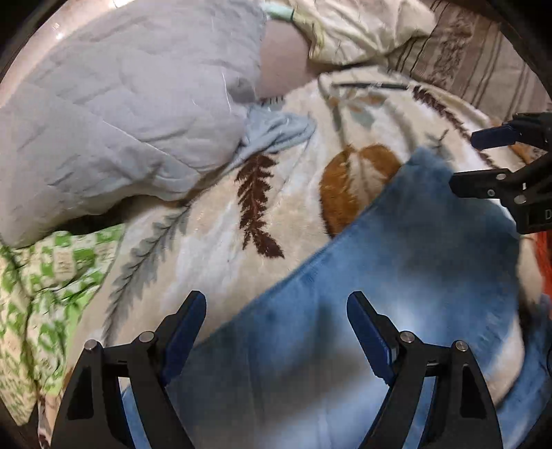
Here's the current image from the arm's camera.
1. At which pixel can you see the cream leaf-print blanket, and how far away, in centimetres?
(214, 221), 19.8 cm
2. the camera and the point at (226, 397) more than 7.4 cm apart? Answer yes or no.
yes
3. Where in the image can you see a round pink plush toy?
I'd need a view that shows the round pink plush toy, and this one doesn't.
